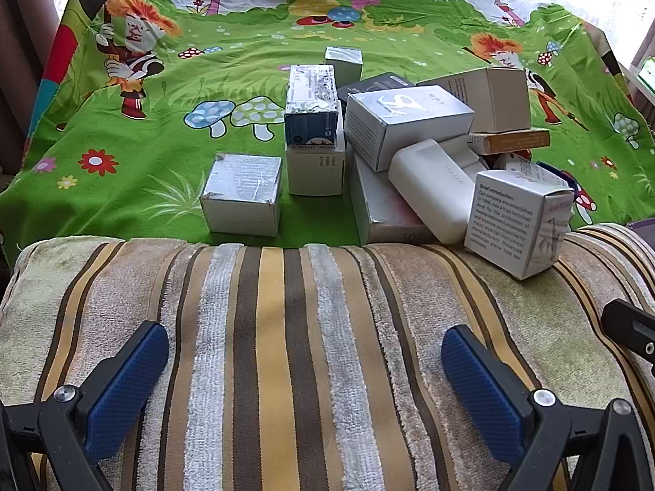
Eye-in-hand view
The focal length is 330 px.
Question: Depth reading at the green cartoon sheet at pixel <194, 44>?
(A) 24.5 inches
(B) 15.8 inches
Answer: (B)

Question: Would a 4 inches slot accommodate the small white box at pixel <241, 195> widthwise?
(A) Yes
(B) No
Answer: (A)

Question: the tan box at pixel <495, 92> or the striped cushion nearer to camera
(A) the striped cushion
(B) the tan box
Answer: (A)

